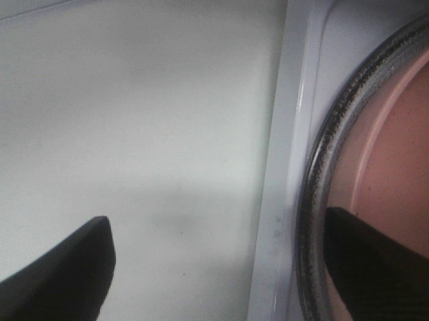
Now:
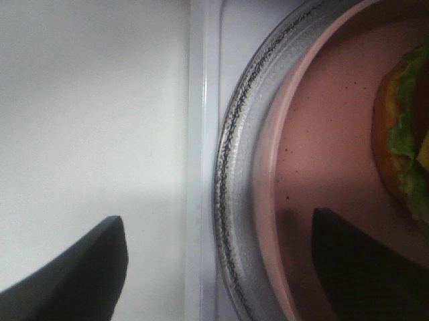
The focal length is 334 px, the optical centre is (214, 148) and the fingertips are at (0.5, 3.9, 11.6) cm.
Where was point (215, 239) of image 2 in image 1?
[296, 252]
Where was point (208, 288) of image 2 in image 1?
[281, 296]
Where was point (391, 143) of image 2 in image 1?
out of view
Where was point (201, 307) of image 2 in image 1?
[272, 319]
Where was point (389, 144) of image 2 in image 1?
out of view
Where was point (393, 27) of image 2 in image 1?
out of view
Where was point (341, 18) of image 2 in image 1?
out of view
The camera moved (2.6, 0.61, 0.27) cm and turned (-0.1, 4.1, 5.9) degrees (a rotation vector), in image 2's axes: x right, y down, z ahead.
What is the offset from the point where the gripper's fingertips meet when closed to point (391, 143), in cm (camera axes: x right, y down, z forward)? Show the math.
Match in image 1: out of view, so can't triangulate
Depth ≈ 18.2 cm
Right of the camera = (x - centre x) × depth / focal length = (391 - 214) × 18.2 / 334 = 9.6 cm
Down from the camera = (y - centre y) × depth / focal length = (143 - 148) × 18.2 / 334 = -0.3 cm
Offset = (right, down, depth) - fingertips = (9.6, -0.3, 18.2) - (0.5, 3.9, 11.6) = (9.1, -4.2, 6.6) cm
Between the fingers? no
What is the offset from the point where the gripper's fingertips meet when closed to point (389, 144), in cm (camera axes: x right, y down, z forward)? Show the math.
Match in image 1: out of view, so can't triangulate
Depth ≈ 18.2 cm
Right of the camera = (x - centre x) × depth / focal length = (389 - 214) × 18.2 / 334 = 9.5 cm
Down from the camera = (y - centre y) × depth / focal length = (144 - 148) × 18.2 / 334 = -0.2 cm
Offset = (right, down, depth) - fingertips = (9.5, -0.2, 18.2) - (0.5, 3.9, 11.6) = (9.0, -4.1, 6.6) cm
Between the fingers? no
